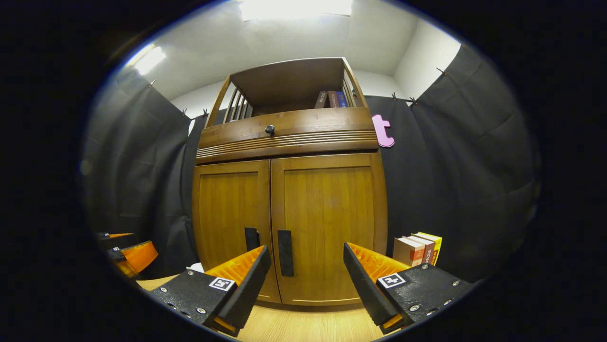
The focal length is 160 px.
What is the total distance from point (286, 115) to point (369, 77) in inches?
84.29

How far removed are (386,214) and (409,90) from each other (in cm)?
210.7

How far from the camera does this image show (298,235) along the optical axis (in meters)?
0.346

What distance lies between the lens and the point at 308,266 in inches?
12.79

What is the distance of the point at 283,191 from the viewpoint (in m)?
0.372

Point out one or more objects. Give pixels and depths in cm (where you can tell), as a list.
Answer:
- booth wall [455,180]
- shoe cabinet [285,190]: 37.3 cm

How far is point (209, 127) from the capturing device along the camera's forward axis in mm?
486

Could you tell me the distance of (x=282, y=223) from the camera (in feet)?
1.168

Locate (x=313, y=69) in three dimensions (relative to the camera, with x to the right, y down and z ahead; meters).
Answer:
(0.043, -0.595, 0.583)

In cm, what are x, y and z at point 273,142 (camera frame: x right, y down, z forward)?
(-8.6, -10.2, 40.9)

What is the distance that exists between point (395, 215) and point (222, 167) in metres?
0.993

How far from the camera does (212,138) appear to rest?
1.455 ft

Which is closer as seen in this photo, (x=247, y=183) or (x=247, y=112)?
(x=247, y=183)

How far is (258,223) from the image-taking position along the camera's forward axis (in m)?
0.365

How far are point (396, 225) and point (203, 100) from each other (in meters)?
2.704

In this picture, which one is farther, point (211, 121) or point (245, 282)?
point (211, 121)

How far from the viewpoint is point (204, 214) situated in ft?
1.255

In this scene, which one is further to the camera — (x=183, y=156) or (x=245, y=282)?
(x=183, y=156)
